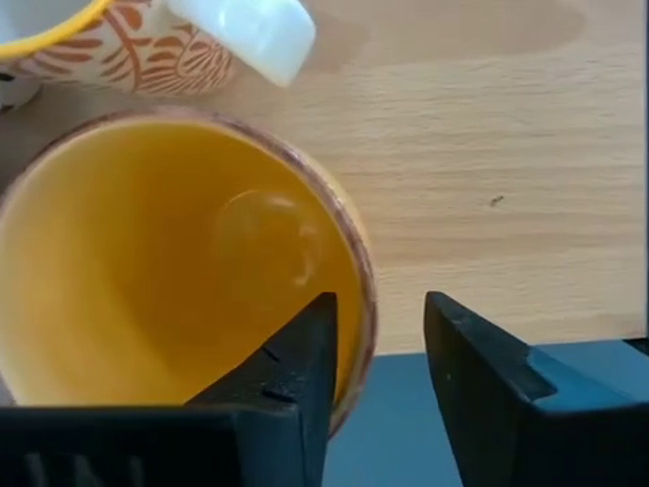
The lateral move that lines the hand up with the yellow-orange mug at pixel (164, 272) is 2.9 inches left.
Moving straight along its axis, the tool tip reaches the level of the yellow-orange mug at pixel (164, 272) after 1.6 inches.
